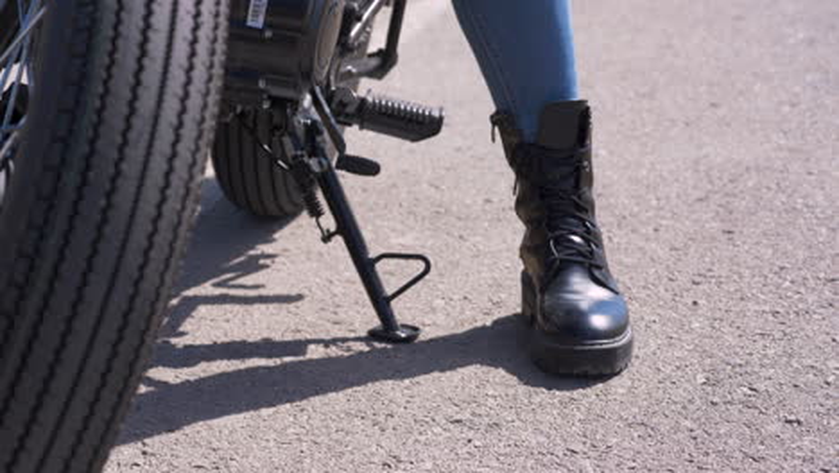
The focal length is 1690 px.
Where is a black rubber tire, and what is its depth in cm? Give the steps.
Location: (253, 167)
Edges: (230, 120), (278, 217)
Size in pixels = √((278 - 230)² + (217 - 120)²) = 108 px
True size ≈ 13.2 cm
Distance = focal length × true size / size in pixels = 1690 × 13.2 / 108 = 206.6 cm
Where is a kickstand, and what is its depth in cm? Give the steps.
Location: (354, 235)
Edges: (303, 124), (409, 341)
Size in pixels = √((409 - 303)² + (341 - 124)²) = 242 px
True size ≈ 24.8 cm
Distance = focal length × true size / size in pixels = 1690 × 24.8 / 242 = 173.2 cm
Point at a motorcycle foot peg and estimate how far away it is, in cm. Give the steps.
Location: (388, 115)
Edges: (334, 104), (441, 128)
Size in pixels = √((441 - 334)² + (128 - 104)²) = 110 px
True size ≈ 12.1 cm
Distance = focal length × true size / size in pixels = 1690 × 12.1 / 110 = 185.9 cm
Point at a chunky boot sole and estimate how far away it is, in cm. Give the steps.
Location: (576, 352)
Edges: (522, 314), (619, 371)
Size in pixels = √((619 - 522)² + (371 - 314)²) = 113 px
True size ≈ 11.3 cm
Distance = focal length × true size / size in pixels = 1690 × 11.3 / 113 = 169.0 cm
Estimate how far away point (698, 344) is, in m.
1.781
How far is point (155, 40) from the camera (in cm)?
128.7
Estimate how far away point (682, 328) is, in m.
1.821
